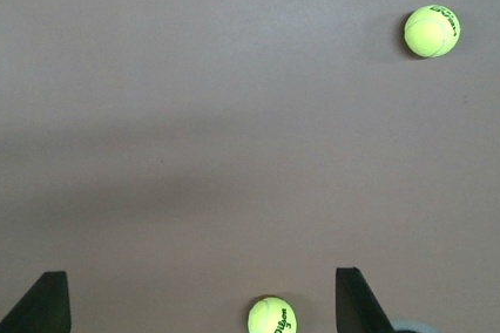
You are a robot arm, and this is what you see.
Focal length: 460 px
> Determine whether the ball near (432,27) is narrower than 3.1 cm.
[1] Yes [2] No
2
